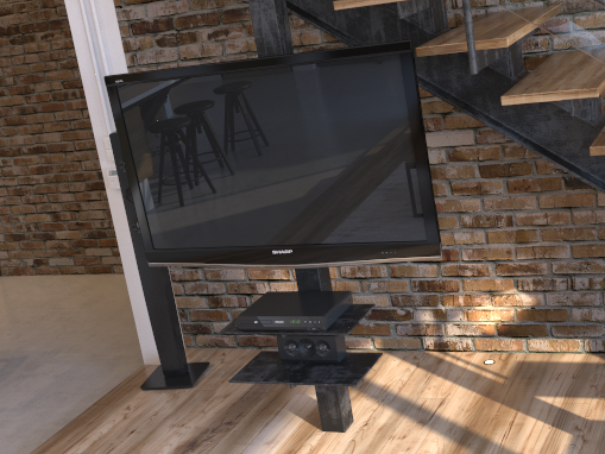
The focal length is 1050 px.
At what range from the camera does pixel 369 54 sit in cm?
347

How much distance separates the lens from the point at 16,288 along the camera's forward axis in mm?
7729

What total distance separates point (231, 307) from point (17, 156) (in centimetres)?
319

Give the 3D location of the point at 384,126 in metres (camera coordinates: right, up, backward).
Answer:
(0.27, 0.34, -3.54)

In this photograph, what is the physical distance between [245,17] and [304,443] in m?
1.88

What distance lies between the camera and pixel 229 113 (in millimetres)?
3761

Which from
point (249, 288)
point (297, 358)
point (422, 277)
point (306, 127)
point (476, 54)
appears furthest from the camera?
point (249, 288)

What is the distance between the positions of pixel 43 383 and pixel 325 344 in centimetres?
241

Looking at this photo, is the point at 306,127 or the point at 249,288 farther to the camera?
the point at 249,288

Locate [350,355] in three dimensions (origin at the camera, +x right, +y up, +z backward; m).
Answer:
(0.18, -0.49, -4.00)

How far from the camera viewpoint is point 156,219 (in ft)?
13.3

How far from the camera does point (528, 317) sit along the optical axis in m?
4.57

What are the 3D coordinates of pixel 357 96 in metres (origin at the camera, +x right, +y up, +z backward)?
(0.18, 0.44, -3.54)

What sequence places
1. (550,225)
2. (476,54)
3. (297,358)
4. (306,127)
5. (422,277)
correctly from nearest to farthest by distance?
(476,54) → (306,127) → (297,358) → (550,225) → (422,277)

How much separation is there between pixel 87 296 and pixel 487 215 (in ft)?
11.8

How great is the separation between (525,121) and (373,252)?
0.74m

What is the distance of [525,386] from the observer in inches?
169

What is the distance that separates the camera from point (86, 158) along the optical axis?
293 inches

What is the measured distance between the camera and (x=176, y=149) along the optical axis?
3.90m

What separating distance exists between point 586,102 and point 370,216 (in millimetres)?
844

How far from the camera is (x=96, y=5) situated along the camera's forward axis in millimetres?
4973

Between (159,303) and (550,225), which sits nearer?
(550,225)

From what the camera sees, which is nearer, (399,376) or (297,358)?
(297,358)
